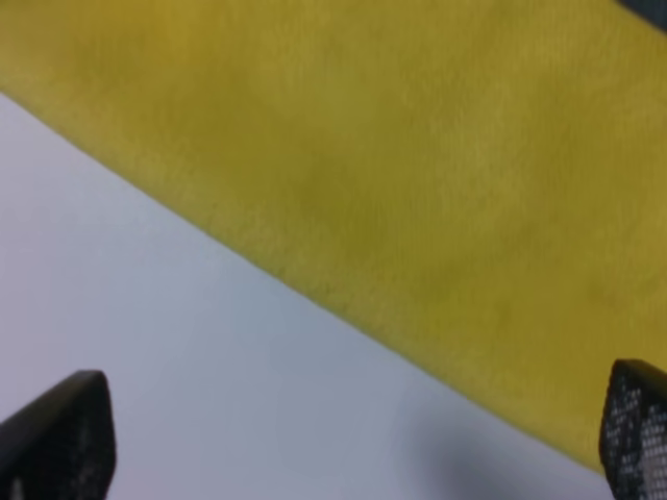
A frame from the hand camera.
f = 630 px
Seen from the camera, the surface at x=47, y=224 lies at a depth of 0.24 meters.
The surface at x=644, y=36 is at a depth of 0.19 meters.
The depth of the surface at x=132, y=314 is 0.24 meters.
